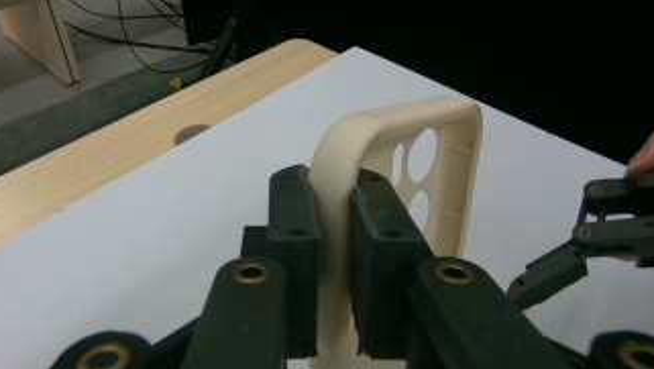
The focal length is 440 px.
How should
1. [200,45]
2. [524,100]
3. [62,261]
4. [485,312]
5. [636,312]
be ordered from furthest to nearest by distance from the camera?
[200,45] → [524,100] → [636,312] → [62,261] → [485,312]

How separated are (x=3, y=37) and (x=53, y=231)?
2.004 meters

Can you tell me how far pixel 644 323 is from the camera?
32.9cm

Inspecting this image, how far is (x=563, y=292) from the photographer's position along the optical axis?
339mm

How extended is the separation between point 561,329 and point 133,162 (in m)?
0.381

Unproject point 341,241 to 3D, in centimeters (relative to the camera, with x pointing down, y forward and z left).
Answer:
(1.3, 10.1, -0.3)

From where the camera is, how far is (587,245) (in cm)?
21.2

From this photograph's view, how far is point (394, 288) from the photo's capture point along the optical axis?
0.080m

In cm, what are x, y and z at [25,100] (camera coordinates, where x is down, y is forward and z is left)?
(-30.1, 149.1, 108.7)

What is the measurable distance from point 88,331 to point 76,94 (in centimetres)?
154.5

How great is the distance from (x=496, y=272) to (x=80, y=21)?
2.174m

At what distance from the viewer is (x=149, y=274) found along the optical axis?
1.013 feet

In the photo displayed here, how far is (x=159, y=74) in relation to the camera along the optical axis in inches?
66.23

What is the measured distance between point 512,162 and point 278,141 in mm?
224

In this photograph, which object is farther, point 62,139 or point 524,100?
point 62,139

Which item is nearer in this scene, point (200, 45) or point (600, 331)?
point (600, 331)

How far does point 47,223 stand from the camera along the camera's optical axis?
32.9 centimetres

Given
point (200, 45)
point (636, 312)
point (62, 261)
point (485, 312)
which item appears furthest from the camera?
point (200, 45)

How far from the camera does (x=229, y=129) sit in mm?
432

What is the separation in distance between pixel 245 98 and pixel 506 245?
31.4 centimetres

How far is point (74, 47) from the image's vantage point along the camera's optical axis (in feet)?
5.773

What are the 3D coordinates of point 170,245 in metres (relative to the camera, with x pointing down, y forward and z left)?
(0.046, 0.328, 0.119)

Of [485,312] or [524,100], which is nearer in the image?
[485,312]
